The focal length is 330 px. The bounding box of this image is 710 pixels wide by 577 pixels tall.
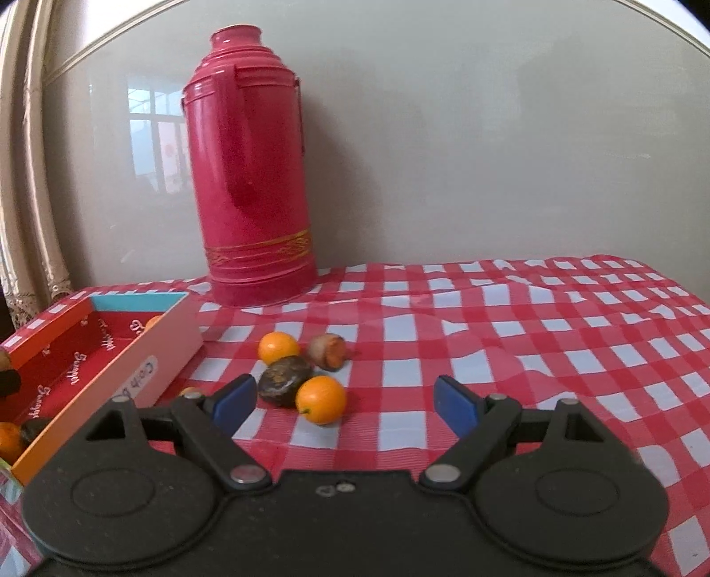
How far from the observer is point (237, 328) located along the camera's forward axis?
347 millimetres

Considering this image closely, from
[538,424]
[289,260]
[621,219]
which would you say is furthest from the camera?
[621,219]

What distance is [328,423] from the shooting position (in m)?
0.21

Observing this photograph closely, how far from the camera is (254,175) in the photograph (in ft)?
1.10

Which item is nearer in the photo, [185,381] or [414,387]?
[414,387]

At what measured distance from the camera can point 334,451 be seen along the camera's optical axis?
18.8cm

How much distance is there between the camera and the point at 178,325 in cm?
27.3

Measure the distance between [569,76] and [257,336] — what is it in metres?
0.61

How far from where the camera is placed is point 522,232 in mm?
471

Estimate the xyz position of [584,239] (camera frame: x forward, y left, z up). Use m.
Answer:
(0.456, -0.412, 0.107)

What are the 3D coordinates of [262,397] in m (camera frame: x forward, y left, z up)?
(0.224, 0.060, -0.068)

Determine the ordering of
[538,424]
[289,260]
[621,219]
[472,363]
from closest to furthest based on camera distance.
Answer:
1. [538,424]
2. [472,363]
3. [289,260]
4. [621,219]

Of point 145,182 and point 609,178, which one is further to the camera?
point 145,182

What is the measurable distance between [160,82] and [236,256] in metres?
0.40

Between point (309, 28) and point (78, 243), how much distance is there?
659mm

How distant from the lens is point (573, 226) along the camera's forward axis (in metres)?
0.45

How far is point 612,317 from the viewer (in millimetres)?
282

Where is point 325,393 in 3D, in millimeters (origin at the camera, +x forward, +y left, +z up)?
(202, 13, -58)

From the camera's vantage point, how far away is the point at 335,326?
1.100 ft

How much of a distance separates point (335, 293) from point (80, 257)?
2.092 ft

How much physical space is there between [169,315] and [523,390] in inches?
11.56

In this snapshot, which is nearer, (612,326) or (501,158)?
(612,326)

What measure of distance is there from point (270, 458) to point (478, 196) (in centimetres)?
45.1
